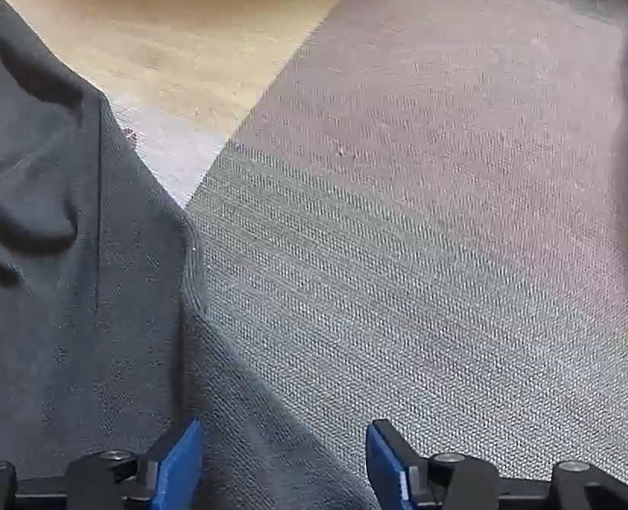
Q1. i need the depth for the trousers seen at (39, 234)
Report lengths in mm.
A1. Close to 244 millimetres.

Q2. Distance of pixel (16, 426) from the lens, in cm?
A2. I'd say 21.6 centimetres.

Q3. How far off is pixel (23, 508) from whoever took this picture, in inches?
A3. Maybe 3.1 inches.

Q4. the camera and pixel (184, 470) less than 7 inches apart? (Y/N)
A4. Y

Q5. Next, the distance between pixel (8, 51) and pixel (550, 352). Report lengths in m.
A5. I'd say 0.339 metres.

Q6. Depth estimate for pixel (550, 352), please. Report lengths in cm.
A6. It's 17.0 centimetres away.

